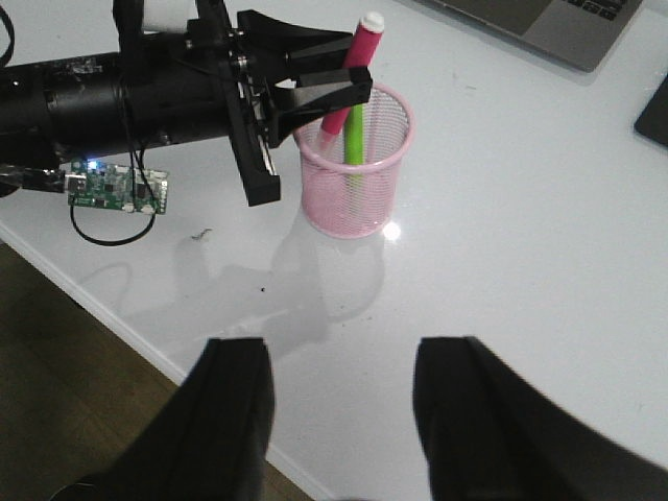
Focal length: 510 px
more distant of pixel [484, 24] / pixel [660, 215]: pixel [484, 24]
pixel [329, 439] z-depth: 35 centimeters
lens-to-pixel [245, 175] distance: 27 centimeters
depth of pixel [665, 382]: 38 centimeters
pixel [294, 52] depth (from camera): 33 centimeters
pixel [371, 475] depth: 34 centimeters
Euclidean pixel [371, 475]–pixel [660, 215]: 33 centimeters
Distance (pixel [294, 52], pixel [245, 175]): 10 centimeters
